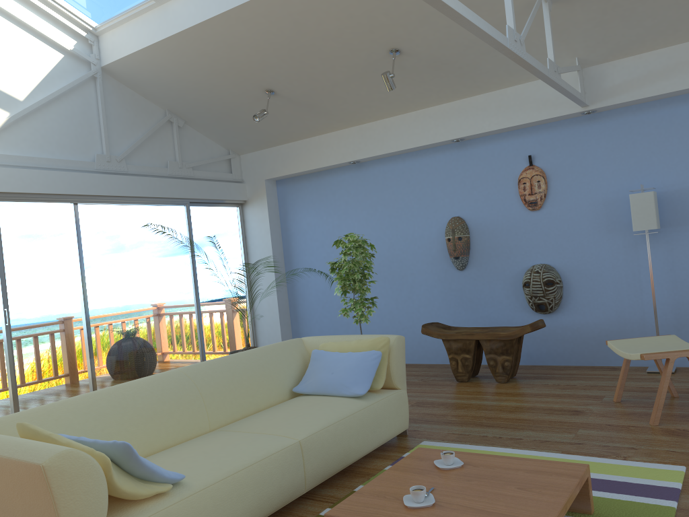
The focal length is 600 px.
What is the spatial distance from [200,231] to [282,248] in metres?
1.02

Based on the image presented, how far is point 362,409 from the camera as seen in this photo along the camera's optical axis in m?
3.34

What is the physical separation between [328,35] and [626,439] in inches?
145

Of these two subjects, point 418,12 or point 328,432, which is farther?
point 418,12

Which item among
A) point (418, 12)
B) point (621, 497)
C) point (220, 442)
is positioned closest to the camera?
point (621, 497)

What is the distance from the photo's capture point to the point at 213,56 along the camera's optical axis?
5.38m

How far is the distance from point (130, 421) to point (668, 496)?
2446mm

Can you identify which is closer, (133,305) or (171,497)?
(171,497)

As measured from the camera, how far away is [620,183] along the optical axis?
16.7 feet

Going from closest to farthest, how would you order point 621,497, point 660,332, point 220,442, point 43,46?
point 621,497 < point 220,442 < point 660,332 < point 43,46

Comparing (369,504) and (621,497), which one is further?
(621,497)

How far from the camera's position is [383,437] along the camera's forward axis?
11.4 feet

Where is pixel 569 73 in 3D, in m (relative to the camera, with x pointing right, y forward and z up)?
(1.91, 5.07, 1.57)

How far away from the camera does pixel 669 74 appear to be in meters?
4.65

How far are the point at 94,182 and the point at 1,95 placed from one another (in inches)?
40.0

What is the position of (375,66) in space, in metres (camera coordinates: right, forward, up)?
(0.28, 5.28, 1.69)

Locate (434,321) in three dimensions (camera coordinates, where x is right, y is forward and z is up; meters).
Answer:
(0.93, 6.12, -0.65)

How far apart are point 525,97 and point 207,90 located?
9.96 feet

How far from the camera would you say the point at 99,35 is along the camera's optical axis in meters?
5.70

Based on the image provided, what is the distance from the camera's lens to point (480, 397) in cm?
461

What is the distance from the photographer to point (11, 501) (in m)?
2.04

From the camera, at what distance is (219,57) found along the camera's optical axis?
5.39 m

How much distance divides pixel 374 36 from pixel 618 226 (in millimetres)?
2612
